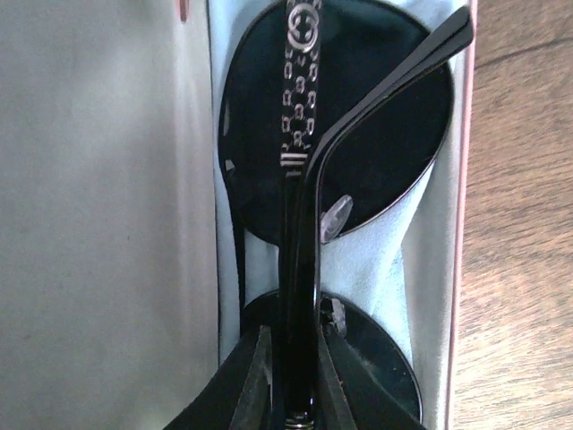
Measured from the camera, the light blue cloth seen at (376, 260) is 10.4 centimeters away.
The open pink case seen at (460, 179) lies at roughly 10.1 centimeters from the camera.
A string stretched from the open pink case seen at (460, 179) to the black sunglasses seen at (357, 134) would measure 3.3 centimeters.
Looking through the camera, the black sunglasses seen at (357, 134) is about 9.6 centimeters away.
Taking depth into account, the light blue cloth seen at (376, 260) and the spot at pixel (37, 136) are 10.4 centimeters apart.
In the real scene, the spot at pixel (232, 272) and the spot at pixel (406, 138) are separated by 6.4 centimeters, point to point.
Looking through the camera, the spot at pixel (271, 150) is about 10.0 centimeters away.
